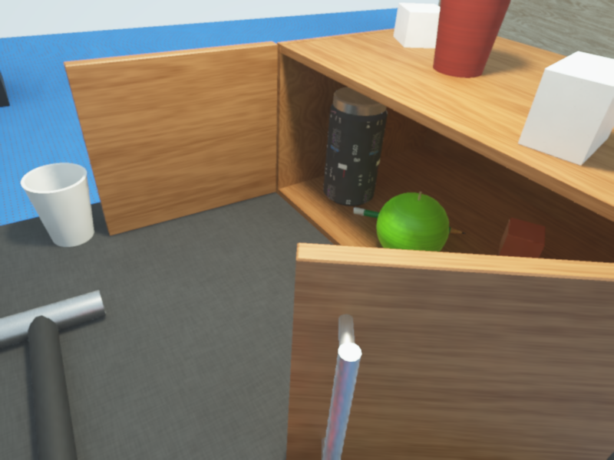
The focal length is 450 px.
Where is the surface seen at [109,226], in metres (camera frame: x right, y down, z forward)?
(-0.243, -0.004, 0.552)

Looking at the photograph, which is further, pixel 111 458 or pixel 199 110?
pixel 199 110

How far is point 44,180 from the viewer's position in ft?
1.750

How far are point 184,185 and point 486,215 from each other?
0.415 metres

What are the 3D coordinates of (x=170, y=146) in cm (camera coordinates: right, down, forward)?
(-16.4, -10.0, 53.7)

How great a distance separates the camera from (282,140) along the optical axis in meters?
0.613

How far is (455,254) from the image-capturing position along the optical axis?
9.16 inches

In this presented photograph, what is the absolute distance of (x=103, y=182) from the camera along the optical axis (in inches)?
20.41

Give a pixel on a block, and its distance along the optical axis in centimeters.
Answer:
(522, 239), 52.1 centimeters

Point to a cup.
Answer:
(61, 205)

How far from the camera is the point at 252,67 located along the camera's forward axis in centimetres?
53.7

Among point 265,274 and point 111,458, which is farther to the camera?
point 265,274

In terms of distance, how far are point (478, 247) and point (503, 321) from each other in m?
0.346

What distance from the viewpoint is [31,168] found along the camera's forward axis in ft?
7.166

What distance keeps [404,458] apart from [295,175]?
42.1 centimetres

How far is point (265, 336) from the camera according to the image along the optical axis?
45.0 cm

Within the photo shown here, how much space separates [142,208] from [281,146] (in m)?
0.200

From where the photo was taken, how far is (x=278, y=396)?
0.397 m

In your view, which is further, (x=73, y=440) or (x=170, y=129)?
(x=170, y=129)

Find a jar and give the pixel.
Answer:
(353,147)
